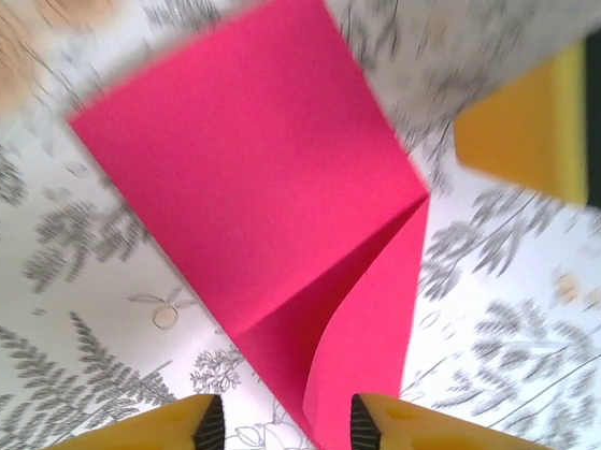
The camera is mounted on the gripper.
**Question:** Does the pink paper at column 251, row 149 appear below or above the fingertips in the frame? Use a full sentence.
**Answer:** The pink paper at column 251, row 149 appears above the fingertips in the frame.

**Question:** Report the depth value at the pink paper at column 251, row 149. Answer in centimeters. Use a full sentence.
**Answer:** The pink paper lies at roughly 15.4 centimeters from the camera.

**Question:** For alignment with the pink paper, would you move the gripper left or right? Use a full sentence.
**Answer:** In the photo, the pink paper is found to the left of the gripper.

